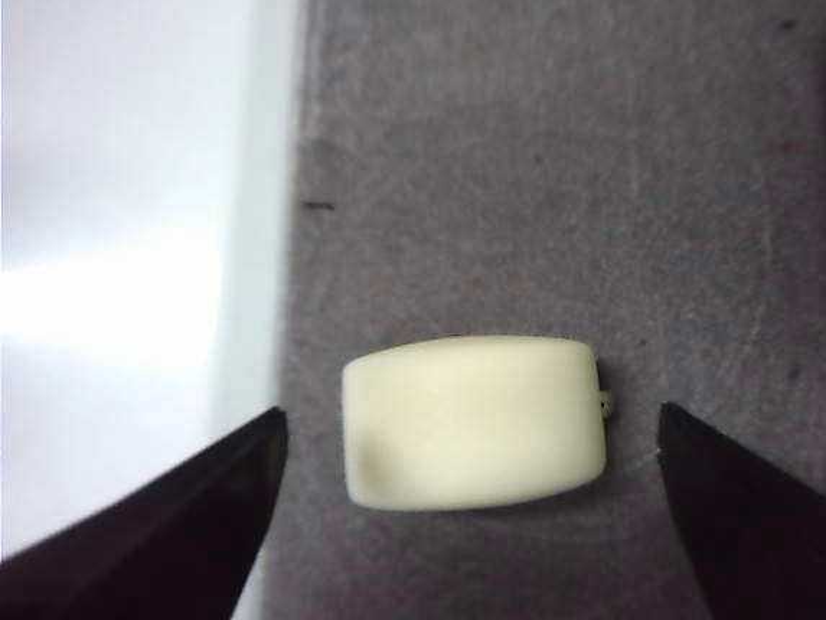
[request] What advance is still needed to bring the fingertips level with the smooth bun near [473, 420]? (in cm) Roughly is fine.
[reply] Approximately 1 centimeter.
